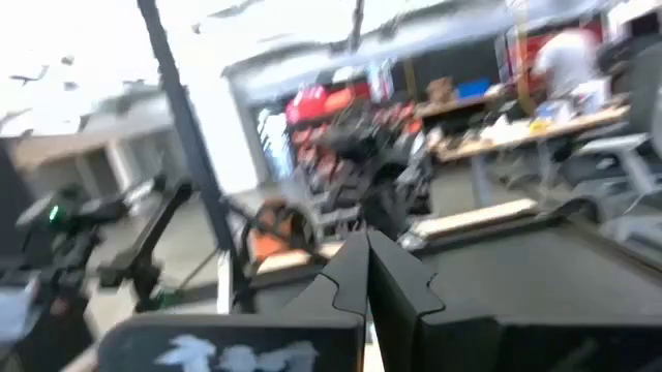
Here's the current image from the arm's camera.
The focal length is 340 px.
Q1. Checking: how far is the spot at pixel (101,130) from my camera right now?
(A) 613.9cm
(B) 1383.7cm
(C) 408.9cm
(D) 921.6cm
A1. C

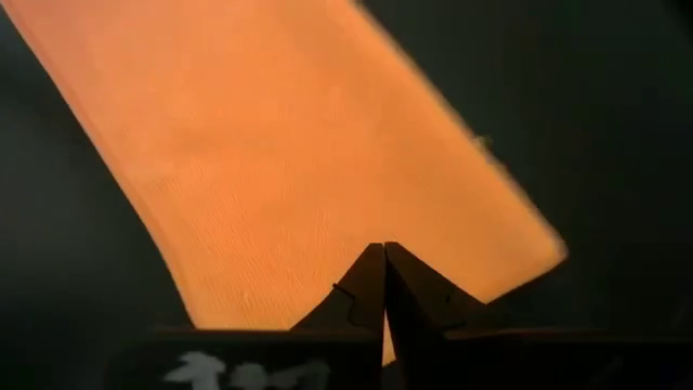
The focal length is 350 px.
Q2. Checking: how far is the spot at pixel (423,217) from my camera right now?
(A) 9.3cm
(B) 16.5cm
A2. B

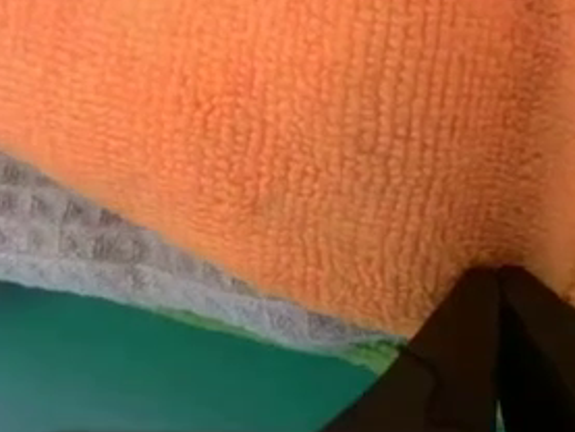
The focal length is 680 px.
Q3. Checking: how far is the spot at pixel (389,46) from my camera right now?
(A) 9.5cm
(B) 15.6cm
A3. A

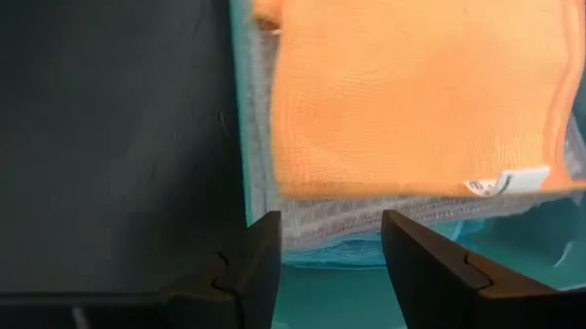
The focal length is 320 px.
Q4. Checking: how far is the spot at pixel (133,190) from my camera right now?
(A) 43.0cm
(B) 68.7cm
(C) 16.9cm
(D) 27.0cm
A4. C

